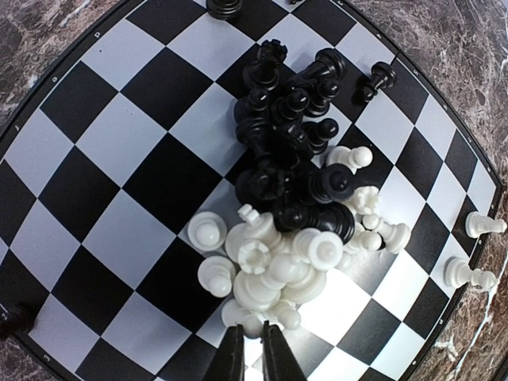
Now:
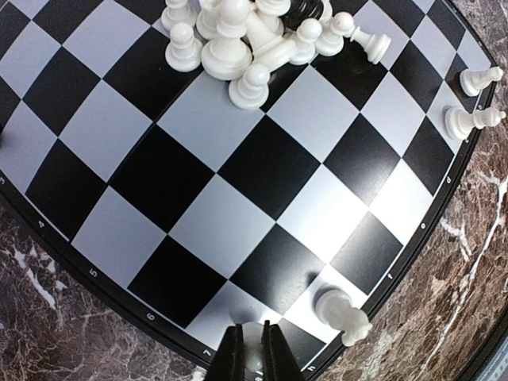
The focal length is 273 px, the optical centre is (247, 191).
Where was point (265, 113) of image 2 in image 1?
hidden
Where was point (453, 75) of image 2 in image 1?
[460, 222]
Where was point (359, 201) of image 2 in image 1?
[362, 363]
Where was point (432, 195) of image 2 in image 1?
[425, 338]
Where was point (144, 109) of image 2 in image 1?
[183, 322]
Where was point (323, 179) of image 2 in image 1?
[335, 356]
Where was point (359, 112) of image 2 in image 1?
[371, 297]
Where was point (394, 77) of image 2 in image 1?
[406, 252]
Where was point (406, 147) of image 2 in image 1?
[406, 312]
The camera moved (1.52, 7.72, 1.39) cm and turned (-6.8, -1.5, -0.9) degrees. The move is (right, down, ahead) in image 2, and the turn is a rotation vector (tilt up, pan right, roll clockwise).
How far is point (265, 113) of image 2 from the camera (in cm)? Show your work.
In image 1: hidden, so can't triangulate
Depth by eye ≈ 10.8 cm
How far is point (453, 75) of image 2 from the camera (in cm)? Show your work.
In image 1: (460, 222)
Lens distortion: too large to triangulate
Depth by eye ≈ 12.3 cm
